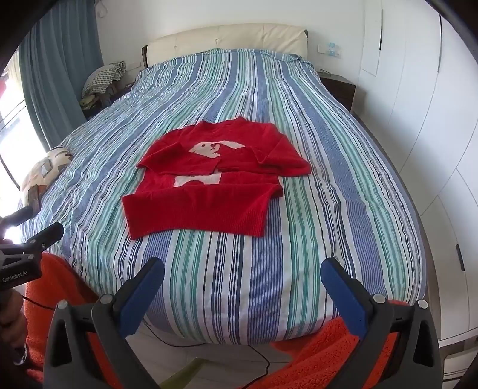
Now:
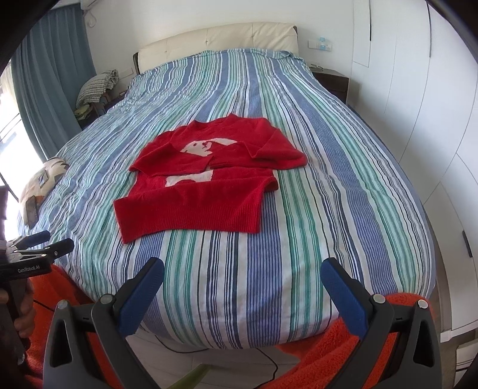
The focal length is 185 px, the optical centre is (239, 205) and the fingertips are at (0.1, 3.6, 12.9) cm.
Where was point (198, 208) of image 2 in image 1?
[206, 209]
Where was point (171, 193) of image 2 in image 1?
[180, 194]
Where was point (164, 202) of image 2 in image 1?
[172, 202]
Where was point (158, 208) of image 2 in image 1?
[166, 207]
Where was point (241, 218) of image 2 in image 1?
[247, 222]
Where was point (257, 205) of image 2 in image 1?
[263, 210]
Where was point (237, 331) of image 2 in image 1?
[238, 327]
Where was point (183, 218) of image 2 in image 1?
[191, 218]
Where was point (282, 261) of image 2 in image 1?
[283, 264]
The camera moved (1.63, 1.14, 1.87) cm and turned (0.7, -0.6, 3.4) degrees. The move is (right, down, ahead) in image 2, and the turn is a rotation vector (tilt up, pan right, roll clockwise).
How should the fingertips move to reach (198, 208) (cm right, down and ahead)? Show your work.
Match in image 1: (206, 209)
Lens distortion: too large to triangulate
Depth by eye ≈ 33.3 cm
Right of the camera ≈ -7.5 cm
Down from the camera ≈ 0.4 cm
From the fingertips = (right, down, depth) − fingertips = (-7.5, 0.4, 33.3) − (0.1, 3.6, 12.9) = (-7.6, -3.2, 20.4) cm
Is that point where the fingertips would close? no
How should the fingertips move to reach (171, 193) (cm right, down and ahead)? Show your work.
Match in image 1: (180, 194)
Lens distortion: too large to triangulate
Depth by eye ≈ 34.1 cm
Right of the camera ≈ -13.2 cm
Down from the camera ≈ -2.4 cm
From the fingertips = (right, down, depth) − fingertips = (-13.2, -2.4, 34.1) − (0.1, 3.6, 12.9) = (-13.3, -6.0, 21.2) cm
Is that point where the fingertips would close? no
